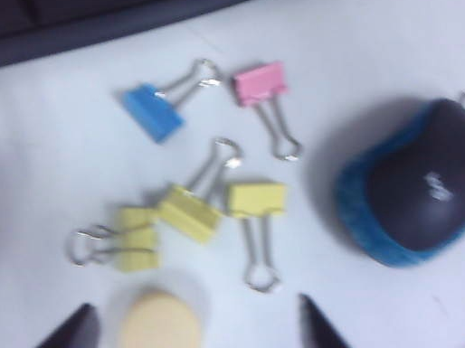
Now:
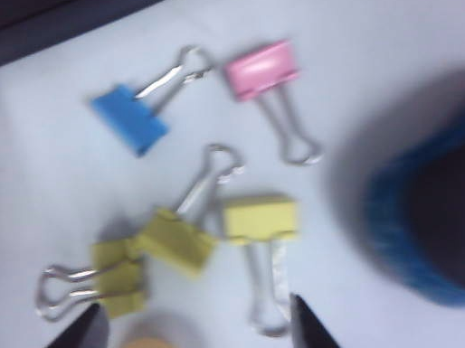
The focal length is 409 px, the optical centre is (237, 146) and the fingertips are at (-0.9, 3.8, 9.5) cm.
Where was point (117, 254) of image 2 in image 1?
[138, 220]
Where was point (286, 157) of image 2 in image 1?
[275, 153]
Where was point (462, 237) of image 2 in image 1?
[409, 208]
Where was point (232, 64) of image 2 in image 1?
[238, 76]
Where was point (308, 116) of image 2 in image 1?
[293, 122]
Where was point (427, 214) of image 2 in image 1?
[383, 192]
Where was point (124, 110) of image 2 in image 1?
[148, 104]
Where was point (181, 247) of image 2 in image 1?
[192, 218]
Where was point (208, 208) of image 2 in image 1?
[214, 188]
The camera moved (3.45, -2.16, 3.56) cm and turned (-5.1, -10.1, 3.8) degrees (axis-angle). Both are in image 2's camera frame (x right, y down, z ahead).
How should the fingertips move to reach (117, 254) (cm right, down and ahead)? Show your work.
Same point in image 1: (138, 220)
Lens distortion: small
With the camera's turn undone = (138, 220) rotated by (5.1, 10.1, -3.8) degrees = (216, 185)
Parallax in x = 216 - 117 = 99 px
Pixels from centre = 216 - 237 = -21 px
Depth = (focal length * move right - pixels from centre * move ahead) / parallax = (409 * 3.45 - (-21) * 3.56) / 99 = (1411.05 - (-74.76)) / 99 = 1485.81 / 99 = 15.0 cm
Right of the camera = (x - centre x) * depth / focal length = (117 - 237) * 15.0 / 409 = -4.4 cm
Down from the camera = (y - centre y) * depth / focal length = (254 - 146) * 15.0 / 409 = 4.0 cm
From the fingertips = (right, down, depth) - fingertips = (-4.4, 4.0, 15.0) - (-0.9, 3.8, 9.5) = (-3.5, 0.2, 5.5) cm
Would the fingertips close on that exact spot? no
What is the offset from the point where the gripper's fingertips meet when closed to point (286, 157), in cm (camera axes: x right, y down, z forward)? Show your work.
Same point in image 1: (275, 153)
Lens distortion: small
With the camera's turn undone = (275, 153) rotated by (5.1, 10.1, -3.8) degrees = (349, 111)
Parallax in x = 349 - 286 = 63 px
Pixels from centre = 349 - 237 = 112 px
Depth = (focal length * move right - pixels from centre * move ahead) / parallax = (409 * 3.45 - 112 * 3.56) / 63 = (1411.05 - 398.72) / 63 = 1012.33 / 63 = 16.1 cm
Right of the camera = (x - centre x) * depth / focal length = (286 - 237) * 16.1 / 409 = 1.9 cm
Down from the camera = (y - centre y) * depth / focal length = (157 - 146) * 16.1 / 409 = 0.4 cm
From the fingertips = (right, down, depth) - fingertips = (1.9, 0.4, 16.1) - (-0.9, 3.8, 9.5) = (2.8, -3.4, 6.6) cm
Would the fingertips close on that exact spot? no
